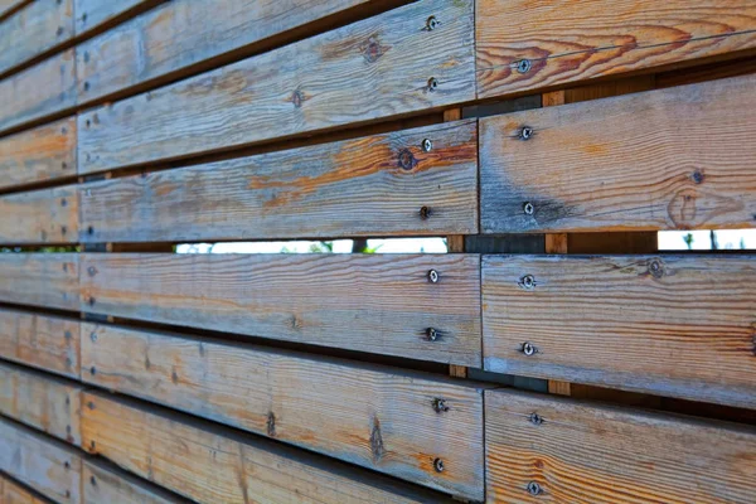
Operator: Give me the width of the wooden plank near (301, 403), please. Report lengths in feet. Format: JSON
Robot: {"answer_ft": 0.4}
